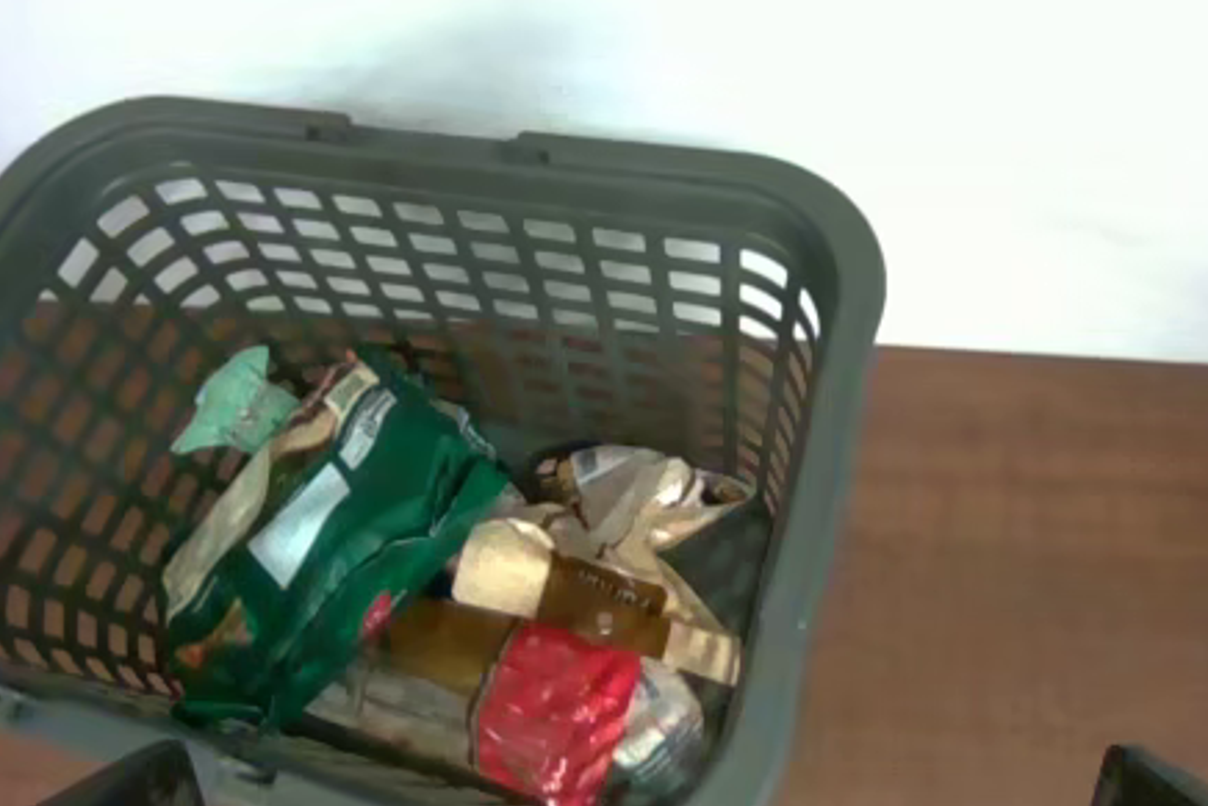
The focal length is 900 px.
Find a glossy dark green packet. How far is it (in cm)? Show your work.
Pixel: (358, 530)
Edge pixels: (183, 687), (447, 407)
Apparent size = √((447 - 183)² + (687 - 407)²) = 385 px
Physical size ≈ 20.0 cm
Depth = focal length · physical size / apparent size = 900 · 20.0 / 385 = 46.8 cm
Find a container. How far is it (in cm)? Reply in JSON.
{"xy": [622, 292], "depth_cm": 47.0}
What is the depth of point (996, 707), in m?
0.540
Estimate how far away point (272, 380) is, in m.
0.577
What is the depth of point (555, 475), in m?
0.584
